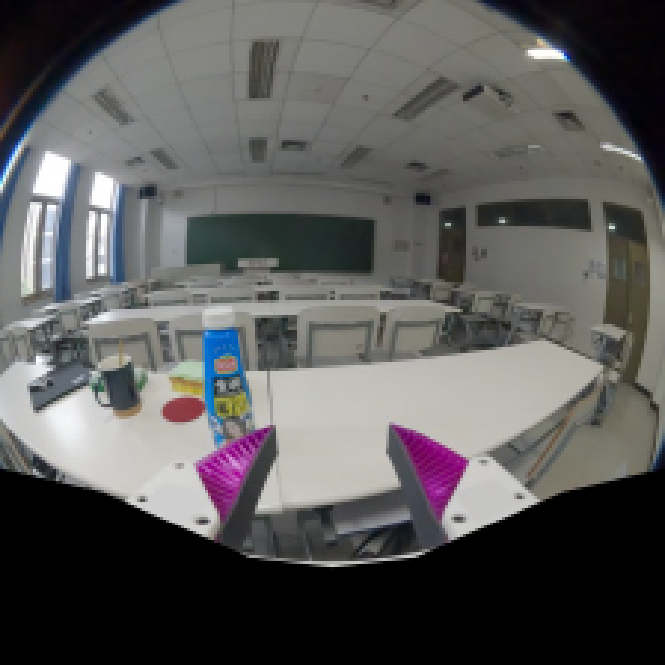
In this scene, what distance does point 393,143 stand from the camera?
327.6 centimetres

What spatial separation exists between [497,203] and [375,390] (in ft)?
19.05

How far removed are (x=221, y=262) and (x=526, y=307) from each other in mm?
6091

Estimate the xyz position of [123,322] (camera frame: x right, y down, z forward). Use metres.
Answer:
(-0.964, -0.043, 0.899)

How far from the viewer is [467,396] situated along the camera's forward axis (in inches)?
19.81

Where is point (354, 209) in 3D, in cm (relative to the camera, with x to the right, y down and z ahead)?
(57.4, -318.3, 624.5)

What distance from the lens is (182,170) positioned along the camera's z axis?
3.87 metres

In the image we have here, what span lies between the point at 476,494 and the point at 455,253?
6.80m

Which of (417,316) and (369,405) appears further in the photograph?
(417,316)

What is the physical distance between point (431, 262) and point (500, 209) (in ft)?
8.91

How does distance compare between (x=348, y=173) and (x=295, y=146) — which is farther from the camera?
(x=348, y=173)

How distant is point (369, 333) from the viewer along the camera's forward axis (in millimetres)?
1415

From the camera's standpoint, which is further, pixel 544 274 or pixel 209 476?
pixel 544 274

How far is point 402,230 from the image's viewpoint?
6711 millimetres

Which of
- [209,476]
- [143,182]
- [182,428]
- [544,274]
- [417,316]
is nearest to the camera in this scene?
[209,476]

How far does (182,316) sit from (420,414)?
1.07m

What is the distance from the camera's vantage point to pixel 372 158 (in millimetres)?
4067

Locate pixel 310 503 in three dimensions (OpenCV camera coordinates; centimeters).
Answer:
(-2.6, 20.2, 25.6)

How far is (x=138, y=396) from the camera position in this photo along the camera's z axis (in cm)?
37.2

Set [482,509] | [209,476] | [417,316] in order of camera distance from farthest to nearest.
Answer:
[417,316], [209,476], [482,509]

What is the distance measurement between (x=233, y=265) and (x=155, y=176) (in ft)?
9.90

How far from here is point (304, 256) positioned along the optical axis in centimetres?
618.2

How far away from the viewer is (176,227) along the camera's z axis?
523.4 centimetres
